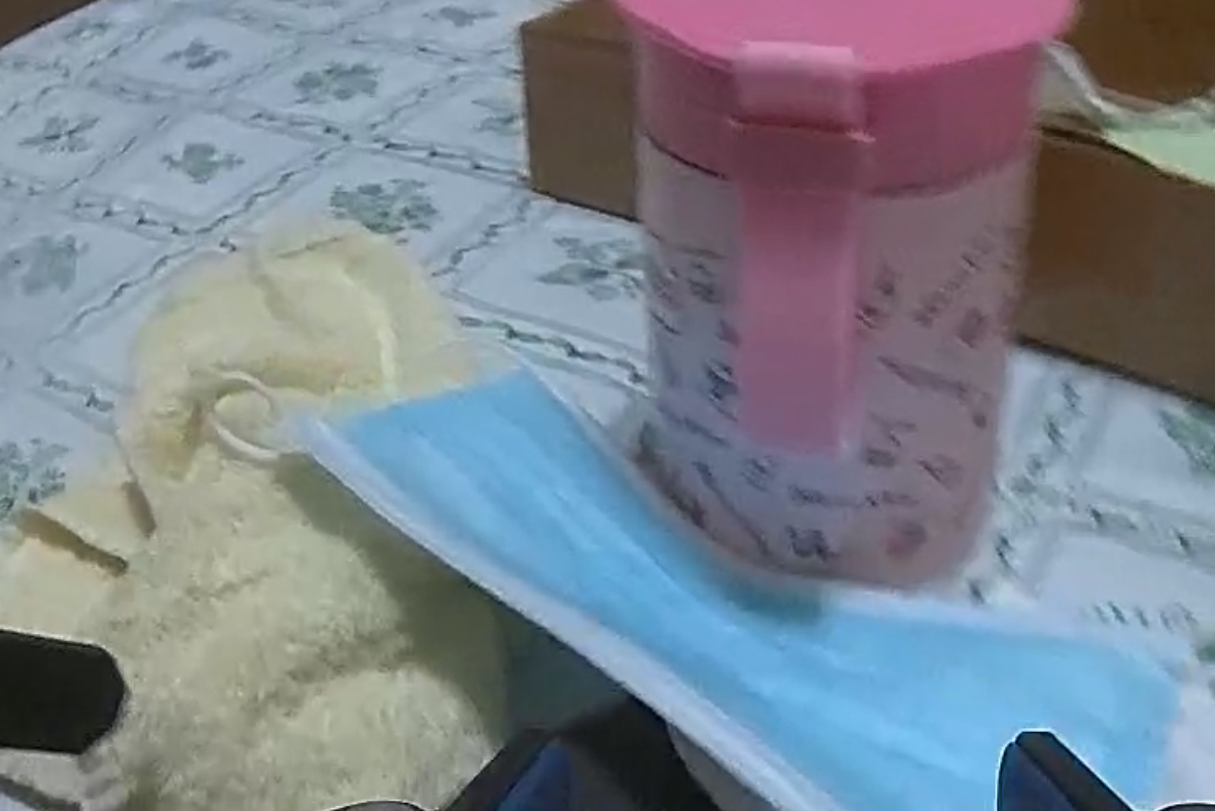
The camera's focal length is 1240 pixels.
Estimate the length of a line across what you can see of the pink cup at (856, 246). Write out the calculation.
Real span ~ 8.2 cm
Endpoints: (638, 208), (1020, 276)
Span in pixels = sqrt((1020 - 638)**2 + (276 - 208)**2) = 388 px
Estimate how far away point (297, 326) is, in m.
0.337
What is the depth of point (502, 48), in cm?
54.4
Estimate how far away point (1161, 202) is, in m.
0.314
